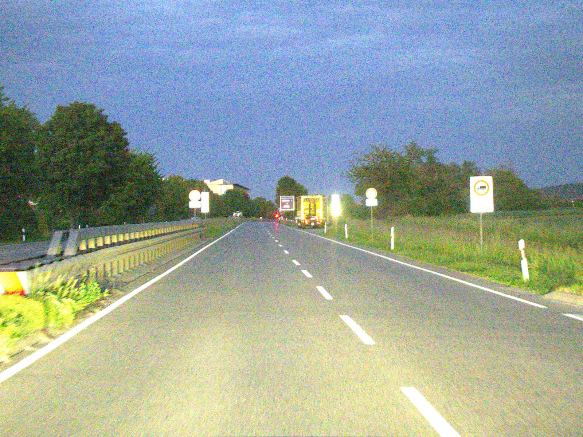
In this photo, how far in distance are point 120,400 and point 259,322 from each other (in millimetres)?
7213

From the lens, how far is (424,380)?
11.2 meters

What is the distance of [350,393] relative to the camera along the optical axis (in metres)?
10.3

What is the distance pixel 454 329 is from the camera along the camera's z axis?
1619 cm

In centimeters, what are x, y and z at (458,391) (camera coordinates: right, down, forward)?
(143, 146, 1064)

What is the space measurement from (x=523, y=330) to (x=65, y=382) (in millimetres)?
7436

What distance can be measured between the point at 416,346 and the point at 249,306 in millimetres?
6021

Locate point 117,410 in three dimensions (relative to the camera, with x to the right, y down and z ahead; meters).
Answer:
(-1.29, 1.42, 9.31)

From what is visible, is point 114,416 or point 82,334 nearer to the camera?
point 114,416

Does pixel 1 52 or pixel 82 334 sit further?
pixel 82 334

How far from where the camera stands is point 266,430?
28.2ft

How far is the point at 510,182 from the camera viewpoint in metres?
44.2

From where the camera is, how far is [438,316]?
18.3 metres

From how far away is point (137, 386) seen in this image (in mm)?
10590

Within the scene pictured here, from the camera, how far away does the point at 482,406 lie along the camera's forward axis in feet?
32.1

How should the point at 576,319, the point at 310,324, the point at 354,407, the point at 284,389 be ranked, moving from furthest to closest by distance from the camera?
the point at 576,319 → the point at 310,324 → the point at 284,389 → the point at 354,407

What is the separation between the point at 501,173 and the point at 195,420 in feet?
119

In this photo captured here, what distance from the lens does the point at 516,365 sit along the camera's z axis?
12.6m

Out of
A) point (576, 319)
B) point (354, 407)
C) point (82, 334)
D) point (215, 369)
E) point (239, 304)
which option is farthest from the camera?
point (239, 304)

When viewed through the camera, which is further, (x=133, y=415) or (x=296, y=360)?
(x=296, y=360)

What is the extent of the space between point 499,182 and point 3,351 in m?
34.0

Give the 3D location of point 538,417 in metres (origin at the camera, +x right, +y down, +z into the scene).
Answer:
(1.85, 1.48, 9.34)

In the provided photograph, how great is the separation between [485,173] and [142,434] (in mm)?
36988
